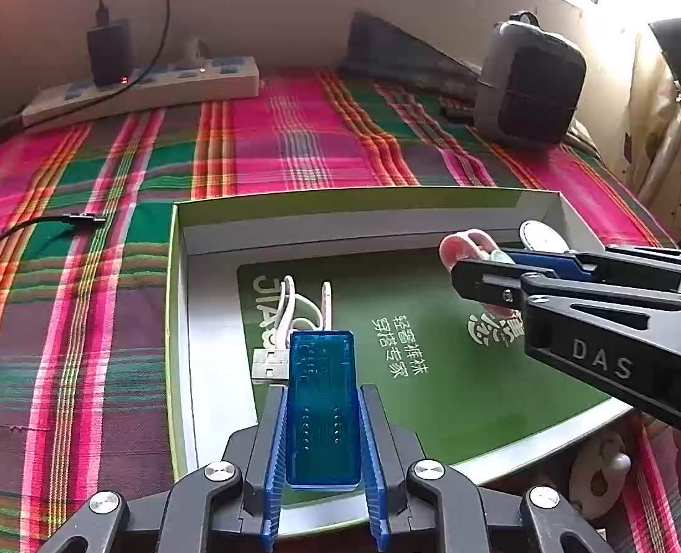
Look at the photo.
which is deeper the spot at (177, 353) or the spot at (38, 127)
The spot at (38, 127), by depth.
In this photo, does the spot at (94, 386) lie less than 30 centimetres from the point the shot was taken from? Answer yes or no.
yes
From the camera, how far is the spot at (589, 488)? Measure in cm.
Estimated at 11.8 centimetres.
Find the difference in distance from the camera, the spot at (276, 52) versus the spot at (118, 467). Measure in cm.
30.2 centimetres.
How far does the camera sit from the spot at (200, 443)? Measure in cm.
The depth is 12.7 centimetres.
